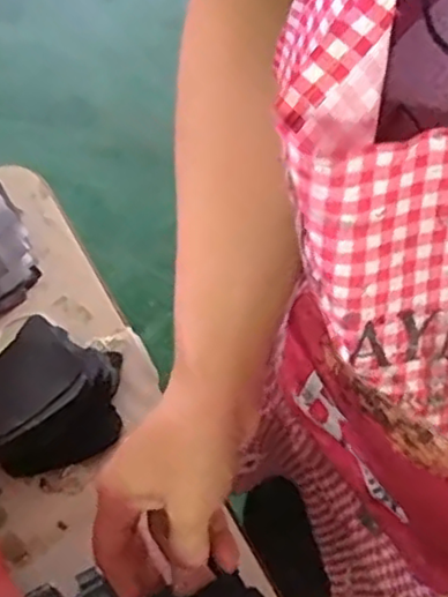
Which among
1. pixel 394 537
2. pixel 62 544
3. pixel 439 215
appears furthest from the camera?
pixel 62 544

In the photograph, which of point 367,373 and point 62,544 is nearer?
point 367,373

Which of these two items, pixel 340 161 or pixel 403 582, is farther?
pixel 403 582

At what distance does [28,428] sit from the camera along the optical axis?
50.2 centimetres

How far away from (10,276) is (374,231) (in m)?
0.421

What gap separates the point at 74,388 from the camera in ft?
1.691

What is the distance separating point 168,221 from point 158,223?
0.019 meters

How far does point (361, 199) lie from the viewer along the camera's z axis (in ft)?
0.680

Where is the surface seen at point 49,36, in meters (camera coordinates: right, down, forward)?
(-0.412, -0.620, 1.728)

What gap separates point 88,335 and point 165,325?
0.762m

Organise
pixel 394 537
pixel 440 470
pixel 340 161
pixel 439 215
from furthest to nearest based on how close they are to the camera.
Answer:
pixel 394 537
pixel 440 470
pixel 439 215
pixel 340 161

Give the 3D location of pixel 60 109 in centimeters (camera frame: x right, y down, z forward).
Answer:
(-36.7, -42.8, 165.6)

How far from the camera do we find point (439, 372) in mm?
257

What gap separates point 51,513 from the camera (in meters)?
0.515

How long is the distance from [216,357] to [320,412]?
113 millimetres

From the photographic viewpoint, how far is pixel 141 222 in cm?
148.2

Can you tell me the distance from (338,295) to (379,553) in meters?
0.344

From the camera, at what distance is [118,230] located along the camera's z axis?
1479 mm

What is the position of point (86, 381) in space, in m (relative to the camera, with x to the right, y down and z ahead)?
(-0.095, 0.057, 0.517)

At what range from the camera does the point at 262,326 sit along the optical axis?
1.289 feet

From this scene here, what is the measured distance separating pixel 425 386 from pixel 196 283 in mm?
160

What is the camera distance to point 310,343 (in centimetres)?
42.0

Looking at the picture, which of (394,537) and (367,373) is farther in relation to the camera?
(394,537)
